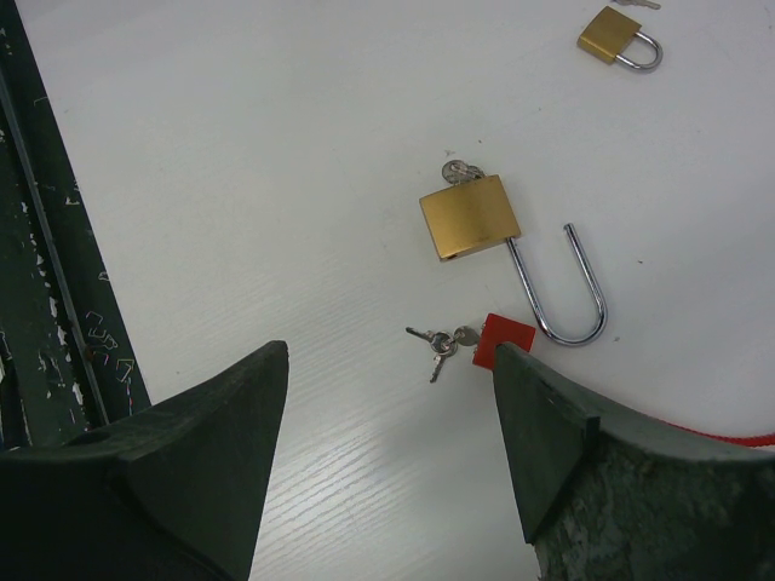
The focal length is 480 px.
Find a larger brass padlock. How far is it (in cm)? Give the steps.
Position in the image: (469, 217)
Edge pixels: (430, 230), (509, 203)
Apparent span = sqrt((509 - 430)**2 + (230 - 203)**2) = 83 px
Actual span ~ 5.6 cm
Depth = focal length * actual span / apparent span = 480 * 5.6 / 83 = 32.4 cm
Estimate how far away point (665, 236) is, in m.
0.31
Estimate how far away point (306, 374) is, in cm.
31.4
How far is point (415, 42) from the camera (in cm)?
37.3
